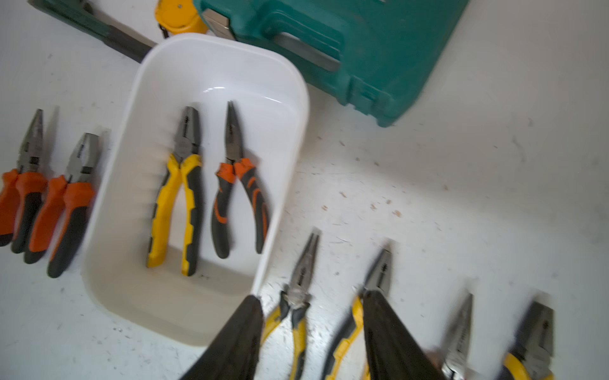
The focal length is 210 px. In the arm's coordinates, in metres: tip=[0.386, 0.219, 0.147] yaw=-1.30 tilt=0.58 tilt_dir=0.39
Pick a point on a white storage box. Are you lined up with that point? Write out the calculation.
White storage box: pixel (199, 70)
Where the gripper would land: (319, 251)
Error right in the image ≈ -0.125 m
Error up in the image ≈ 0.176 m
Image right, in the arm's axes = (cos(yaw), sin(yaw)) = (cos(-1.30), sin(-1.30)) = (0.267, -0.964)
Image up, in the arm's axes = (-sin(yaw), cos(yaw)) = (0.964, 0.267)
Move = error right × image right + error up × image up = -0.125 × (0.267, -0.964) + 0.176 × (0.964, 0.267) = (0.136, 0.167) m
New position = tip + move = (0.386, 0.219) + (0.136, 0.167) = (0.522, 0.386) m
Distance to move = √(0.136² + 0.167²) = 0.215 m
Lined up (within 0.02 m)? 0.215 ≥ 0.02, so no
